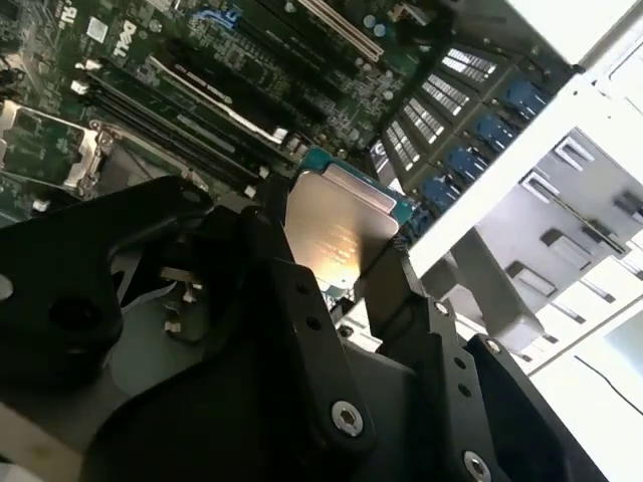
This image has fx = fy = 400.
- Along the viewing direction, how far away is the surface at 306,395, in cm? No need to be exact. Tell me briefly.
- Looking through the camera, the surface at 306,395 is about 6 centimetres away.
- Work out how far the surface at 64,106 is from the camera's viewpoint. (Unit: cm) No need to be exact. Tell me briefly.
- The surface at 64,106 lies at roughly 31 centimetres from the camera.
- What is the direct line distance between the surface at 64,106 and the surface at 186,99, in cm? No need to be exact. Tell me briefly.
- Between the surface at 64,106 and the surface at 186,99, the distance is 10 centimetres.
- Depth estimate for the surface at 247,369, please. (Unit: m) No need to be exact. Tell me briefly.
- The estimated depth of the surface at 247,369 from the camera is 0.07 metres.
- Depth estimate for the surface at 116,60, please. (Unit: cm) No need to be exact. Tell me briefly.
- From the lens, the surface at 116,60 is about 29 centimetres away.
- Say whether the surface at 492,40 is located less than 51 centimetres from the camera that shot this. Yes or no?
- Yes.
